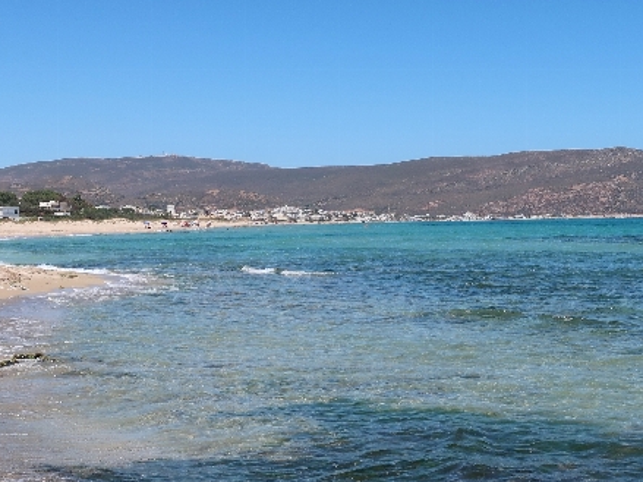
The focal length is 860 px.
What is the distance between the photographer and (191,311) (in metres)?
22.7

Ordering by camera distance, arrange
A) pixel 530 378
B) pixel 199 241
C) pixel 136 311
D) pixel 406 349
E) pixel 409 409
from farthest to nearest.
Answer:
pixel 199 241
pixel 136 311
pixel 406 349
pixel 530 378
pixel 409 409

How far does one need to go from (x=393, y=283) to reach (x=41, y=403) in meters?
21.5

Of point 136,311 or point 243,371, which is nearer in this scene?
point 243,371

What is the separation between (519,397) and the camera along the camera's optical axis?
11.3 meters

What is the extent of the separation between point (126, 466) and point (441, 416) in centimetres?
378

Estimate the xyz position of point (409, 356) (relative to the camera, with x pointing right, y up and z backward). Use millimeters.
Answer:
(1554, -2038, -14937)

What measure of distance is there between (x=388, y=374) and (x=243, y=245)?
192ft

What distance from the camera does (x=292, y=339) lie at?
17465mm

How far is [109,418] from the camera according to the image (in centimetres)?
1065

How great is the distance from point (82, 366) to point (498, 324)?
9.35 m

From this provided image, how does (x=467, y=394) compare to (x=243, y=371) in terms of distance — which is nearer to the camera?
(x=467, y=394)

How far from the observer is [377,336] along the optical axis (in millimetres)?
17679

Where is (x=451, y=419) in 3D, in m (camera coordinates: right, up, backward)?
(1.57, -2.14, -10.13)

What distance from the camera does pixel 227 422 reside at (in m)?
10.3

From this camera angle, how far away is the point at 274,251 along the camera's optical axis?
60.7 m

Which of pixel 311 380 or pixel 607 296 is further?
pixel 607 296

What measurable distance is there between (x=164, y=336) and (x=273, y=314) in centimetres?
457

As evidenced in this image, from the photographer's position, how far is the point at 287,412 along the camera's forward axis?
1083 centimetres

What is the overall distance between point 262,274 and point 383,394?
25538 mm

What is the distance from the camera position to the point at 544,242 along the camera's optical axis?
71908mm

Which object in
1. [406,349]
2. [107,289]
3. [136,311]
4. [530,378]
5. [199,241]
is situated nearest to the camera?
[530,378]

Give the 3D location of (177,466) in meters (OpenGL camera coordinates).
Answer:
(-1.40, -2.22, -8.51)
